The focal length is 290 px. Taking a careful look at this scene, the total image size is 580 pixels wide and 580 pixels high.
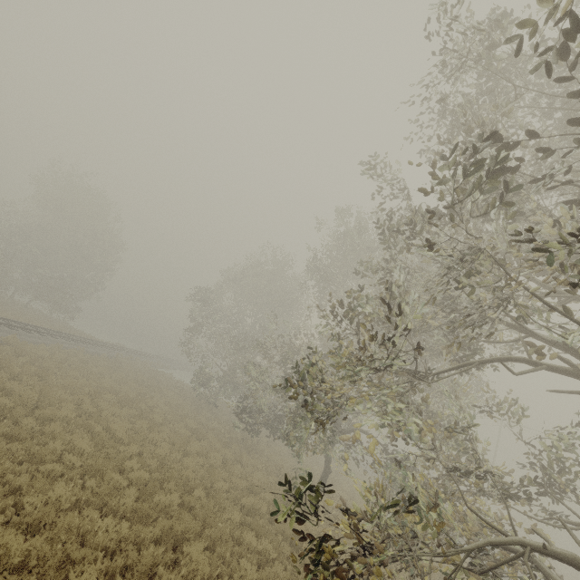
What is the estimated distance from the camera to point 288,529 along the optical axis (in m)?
9.72

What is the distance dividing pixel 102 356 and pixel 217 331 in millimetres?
10385

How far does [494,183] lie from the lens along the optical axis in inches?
165

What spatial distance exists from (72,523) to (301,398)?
27.6 ft

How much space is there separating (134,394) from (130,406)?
294cm

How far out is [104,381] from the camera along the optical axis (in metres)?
18.4

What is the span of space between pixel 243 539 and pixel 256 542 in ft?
1.84

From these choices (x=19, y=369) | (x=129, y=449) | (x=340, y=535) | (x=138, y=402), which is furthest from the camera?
(x=138, y=402)

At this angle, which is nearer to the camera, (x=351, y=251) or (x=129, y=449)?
(x=129, y=449)

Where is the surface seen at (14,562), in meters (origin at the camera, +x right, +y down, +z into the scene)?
(-4.38, 4.33, 4.61)

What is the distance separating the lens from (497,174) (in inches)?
156

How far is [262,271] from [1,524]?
82.8 ft

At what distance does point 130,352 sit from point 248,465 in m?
28.7

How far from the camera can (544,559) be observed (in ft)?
23.7

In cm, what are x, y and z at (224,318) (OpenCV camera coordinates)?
(-678, 295, 2994)

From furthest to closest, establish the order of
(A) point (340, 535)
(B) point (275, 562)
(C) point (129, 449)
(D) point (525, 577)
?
(A) point (340, 535), (C) point (129, 449), (B) point (275, 562), (D) point (525, 577)

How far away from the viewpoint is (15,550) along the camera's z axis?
15.4ft

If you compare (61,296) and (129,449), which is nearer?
(129,449)

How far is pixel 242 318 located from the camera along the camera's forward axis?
105ft

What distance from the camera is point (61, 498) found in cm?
642

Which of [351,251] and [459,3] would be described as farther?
[351,251]

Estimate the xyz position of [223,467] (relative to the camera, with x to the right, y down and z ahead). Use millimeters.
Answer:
(-3117, 8291, 13570)

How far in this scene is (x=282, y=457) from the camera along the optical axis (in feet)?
69.5
